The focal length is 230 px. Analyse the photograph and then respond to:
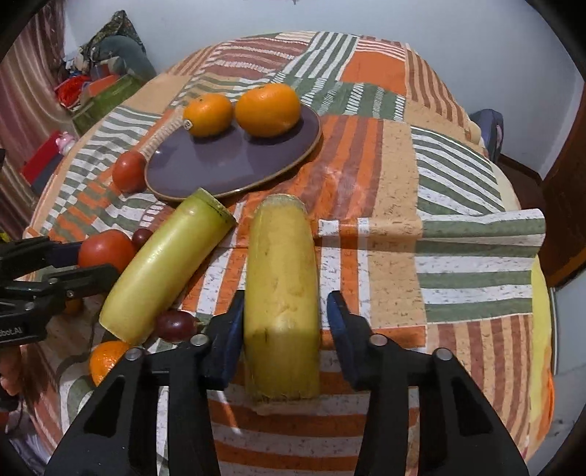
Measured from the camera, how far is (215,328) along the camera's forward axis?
0.082 meters

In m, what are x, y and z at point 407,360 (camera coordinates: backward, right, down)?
(-0.063, 0.042, 0.041)

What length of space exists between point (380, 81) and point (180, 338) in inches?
16.84

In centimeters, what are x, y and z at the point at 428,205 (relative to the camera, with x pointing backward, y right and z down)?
(-15.3, 11.4, -3.0)

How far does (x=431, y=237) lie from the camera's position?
0.385 feet

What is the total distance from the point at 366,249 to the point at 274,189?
8.0 cm

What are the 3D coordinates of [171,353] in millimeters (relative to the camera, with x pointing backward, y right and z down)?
(-68, -42, 40)

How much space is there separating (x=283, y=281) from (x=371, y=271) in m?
0.064

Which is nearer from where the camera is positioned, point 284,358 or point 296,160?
point 284,358

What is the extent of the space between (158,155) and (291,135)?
15.5 cm

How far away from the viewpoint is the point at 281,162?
7.05 inches

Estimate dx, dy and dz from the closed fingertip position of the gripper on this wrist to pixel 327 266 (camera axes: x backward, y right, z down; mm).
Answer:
(-5, 24, -22)

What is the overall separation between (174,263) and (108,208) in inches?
6.16

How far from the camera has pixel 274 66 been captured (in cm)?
34.2

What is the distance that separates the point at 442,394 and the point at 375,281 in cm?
8.5

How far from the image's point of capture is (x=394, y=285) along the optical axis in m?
0.122

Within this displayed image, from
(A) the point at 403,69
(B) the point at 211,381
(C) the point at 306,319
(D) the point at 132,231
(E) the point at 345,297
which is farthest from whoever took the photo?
(A) the point at 403,69

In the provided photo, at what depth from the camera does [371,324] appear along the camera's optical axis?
10.4 centimetres

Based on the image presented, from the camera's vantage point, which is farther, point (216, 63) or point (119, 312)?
point (216, 63)

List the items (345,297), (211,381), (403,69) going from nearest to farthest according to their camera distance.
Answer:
1. (211,381)
2. (345,297)
3. (403,69)

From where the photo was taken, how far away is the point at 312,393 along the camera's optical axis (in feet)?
0.240

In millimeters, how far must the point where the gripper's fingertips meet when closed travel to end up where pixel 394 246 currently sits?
76

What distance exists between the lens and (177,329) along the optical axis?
10.6cm

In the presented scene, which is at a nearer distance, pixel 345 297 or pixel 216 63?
pixel 345 297

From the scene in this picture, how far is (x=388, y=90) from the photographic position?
27.5cm

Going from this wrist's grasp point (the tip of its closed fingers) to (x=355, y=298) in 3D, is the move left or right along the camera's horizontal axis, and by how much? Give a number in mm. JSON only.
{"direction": "right", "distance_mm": 37}

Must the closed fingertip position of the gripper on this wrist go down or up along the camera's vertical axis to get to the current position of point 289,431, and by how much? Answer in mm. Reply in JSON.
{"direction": "down", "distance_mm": 55}
